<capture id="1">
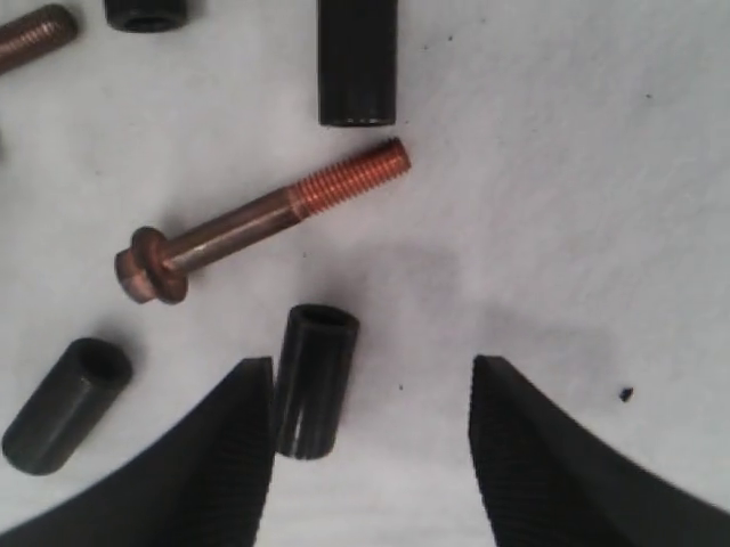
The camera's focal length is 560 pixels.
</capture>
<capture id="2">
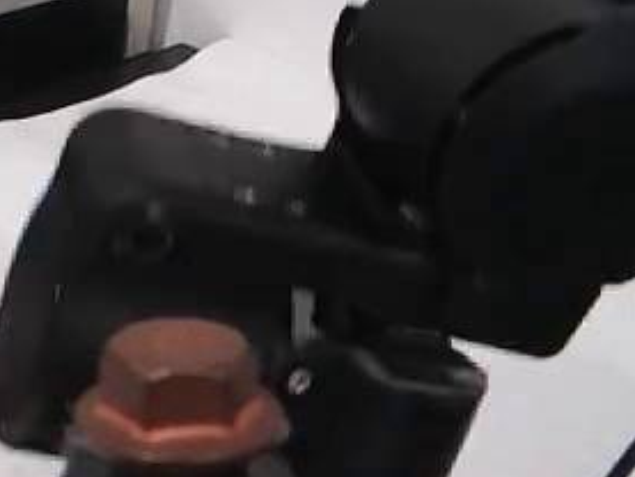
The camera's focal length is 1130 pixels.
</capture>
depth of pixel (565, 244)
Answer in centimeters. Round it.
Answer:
25 cm.
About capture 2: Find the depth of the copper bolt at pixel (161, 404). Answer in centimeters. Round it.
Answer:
10 cm.
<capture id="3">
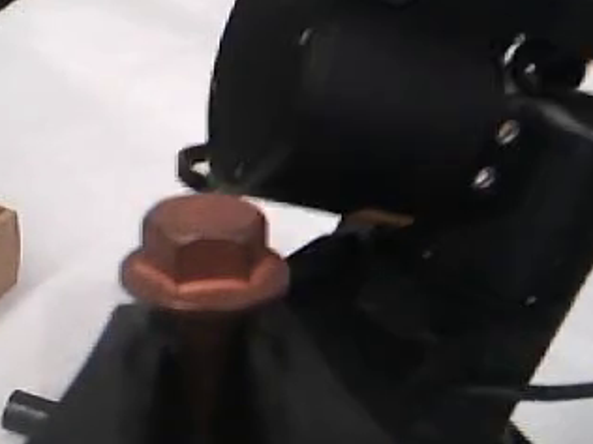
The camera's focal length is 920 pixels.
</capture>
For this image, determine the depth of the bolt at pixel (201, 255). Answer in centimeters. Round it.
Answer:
10 cm.
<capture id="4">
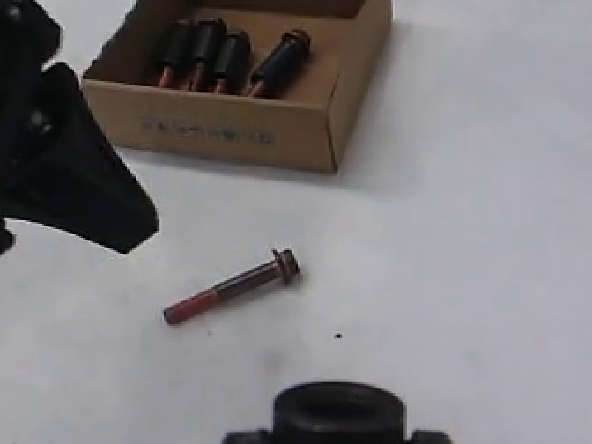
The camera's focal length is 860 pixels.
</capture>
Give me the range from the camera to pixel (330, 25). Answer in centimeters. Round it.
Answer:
57 cm.
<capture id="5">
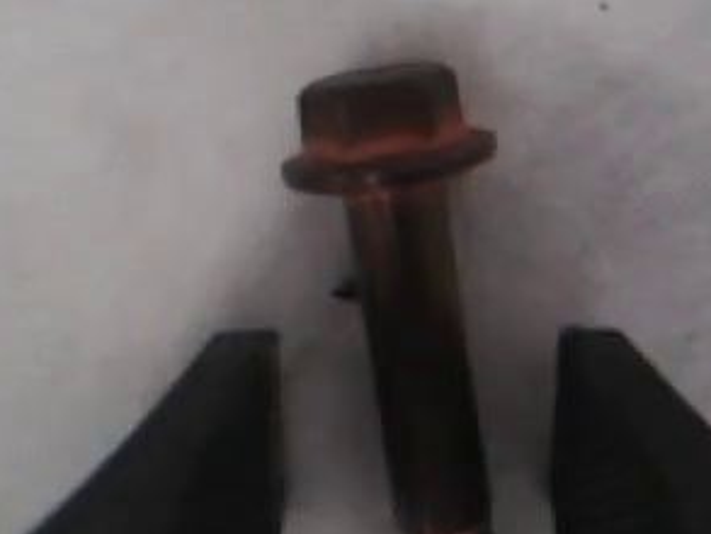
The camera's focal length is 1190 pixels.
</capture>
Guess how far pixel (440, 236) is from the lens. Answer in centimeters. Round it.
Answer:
11 cm.
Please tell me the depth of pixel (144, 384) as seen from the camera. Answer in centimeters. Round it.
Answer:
12 cm.
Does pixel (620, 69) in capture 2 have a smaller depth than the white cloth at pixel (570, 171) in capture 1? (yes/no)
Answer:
No.
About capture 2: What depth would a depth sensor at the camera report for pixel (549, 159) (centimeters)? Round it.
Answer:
24 cm.
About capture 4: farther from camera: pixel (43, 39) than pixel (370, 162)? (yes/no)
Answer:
No.
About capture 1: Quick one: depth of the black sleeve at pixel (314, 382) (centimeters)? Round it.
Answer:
13 cm.
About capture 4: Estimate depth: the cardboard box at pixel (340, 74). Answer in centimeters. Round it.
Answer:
48 cm.
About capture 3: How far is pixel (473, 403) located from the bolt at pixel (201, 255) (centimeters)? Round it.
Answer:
17 cm.
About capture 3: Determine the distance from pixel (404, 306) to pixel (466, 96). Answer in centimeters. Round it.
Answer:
6 cm.
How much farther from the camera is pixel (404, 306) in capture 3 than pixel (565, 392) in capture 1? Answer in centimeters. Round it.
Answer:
11 cm.
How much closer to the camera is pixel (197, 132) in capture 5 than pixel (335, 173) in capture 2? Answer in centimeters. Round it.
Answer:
14 cm.
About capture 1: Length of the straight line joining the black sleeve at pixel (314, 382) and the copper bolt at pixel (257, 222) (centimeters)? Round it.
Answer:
4 cm.
